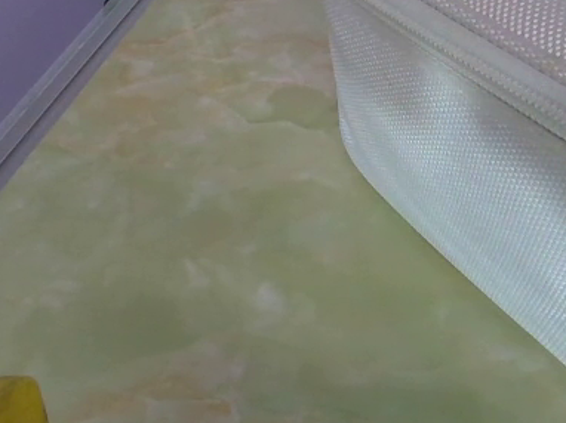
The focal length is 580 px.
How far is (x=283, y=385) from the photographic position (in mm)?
175

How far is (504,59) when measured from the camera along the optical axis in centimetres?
11.9

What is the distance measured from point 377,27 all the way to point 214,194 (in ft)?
0.340

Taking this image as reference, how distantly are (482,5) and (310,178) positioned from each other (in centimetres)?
11.3

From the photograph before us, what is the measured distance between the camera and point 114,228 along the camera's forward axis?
0.751 ft

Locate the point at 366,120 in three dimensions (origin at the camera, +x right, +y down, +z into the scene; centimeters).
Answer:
(2.8, -3.0, 18.9)

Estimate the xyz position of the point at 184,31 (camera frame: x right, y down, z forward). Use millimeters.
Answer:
(-53, -98, 316)

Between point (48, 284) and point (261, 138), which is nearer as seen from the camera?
point (48, 284)

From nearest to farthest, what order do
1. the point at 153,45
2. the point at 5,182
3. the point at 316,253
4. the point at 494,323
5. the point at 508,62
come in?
1. the point at 508,62
2. the point at 494,323
3. the point at 316,253
4. the point at 5,182
5. the point at 153,45

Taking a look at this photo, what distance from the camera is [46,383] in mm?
190

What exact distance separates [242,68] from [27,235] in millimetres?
123

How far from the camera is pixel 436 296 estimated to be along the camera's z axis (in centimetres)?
18.4

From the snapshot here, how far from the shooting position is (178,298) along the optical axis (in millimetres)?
202

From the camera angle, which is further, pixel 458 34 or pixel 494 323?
pixel 494 323

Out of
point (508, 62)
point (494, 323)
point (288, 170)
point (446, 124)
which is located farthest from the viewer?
point (288, 170)

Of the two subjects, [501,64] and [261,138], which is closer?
[501,64]

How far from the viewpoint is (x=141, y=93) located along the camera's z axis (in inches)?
11.19

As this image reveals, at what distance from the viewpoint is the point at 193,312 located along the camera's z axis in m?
0.198

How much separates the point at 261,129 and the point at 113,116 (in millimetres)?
75

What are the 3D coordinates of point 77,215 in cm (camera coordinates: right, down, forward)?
(-8.1, 0.1, 23.8)

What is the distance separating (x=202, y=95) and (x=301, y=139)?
6.1cm

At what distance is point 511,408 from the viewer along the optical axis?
0.157 meters

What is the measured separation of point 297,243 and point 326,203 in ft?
0.068
